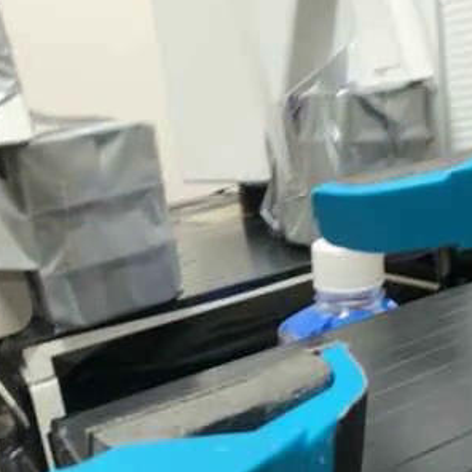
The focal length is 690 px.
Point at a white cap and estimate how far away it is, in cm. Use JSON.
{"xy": [343, 271], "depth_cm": 38.6}
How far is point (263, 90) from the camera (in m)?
0.433
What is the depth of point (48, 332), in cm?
40.1
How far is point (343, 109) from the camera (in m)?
0.448
